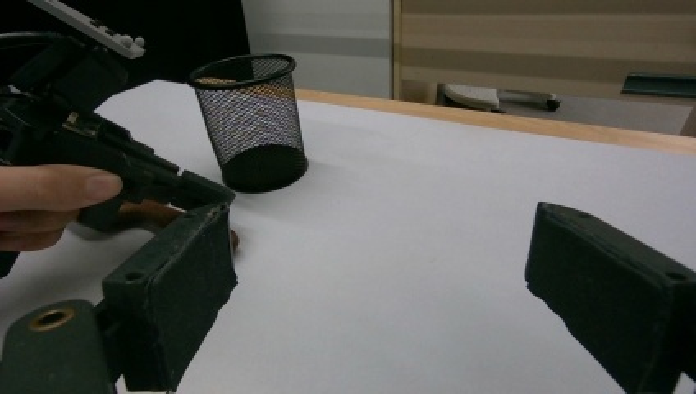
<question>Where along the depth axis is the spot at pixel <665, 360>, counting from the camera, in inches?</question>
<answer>Approximately 2.5 inches.</answer>
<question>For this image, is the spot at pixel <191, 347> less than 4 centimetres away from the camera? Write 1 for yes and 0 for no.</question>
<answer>0</answer>
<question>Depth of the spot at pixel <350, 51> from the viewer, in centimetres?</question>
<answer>153.8 centimetres or so.</answer>
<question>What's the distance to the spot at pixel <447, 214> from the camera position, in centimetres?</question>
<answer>Its depth is about 27.4 centimetres.</answer>
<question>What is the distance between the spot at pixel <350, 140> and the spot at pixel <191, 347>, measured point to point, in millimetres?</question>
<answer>approx 334 millimetres</answer>
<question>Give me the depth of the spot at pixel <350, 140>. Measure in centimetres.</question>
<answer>Approximately 39.2 centimetres.</answer>
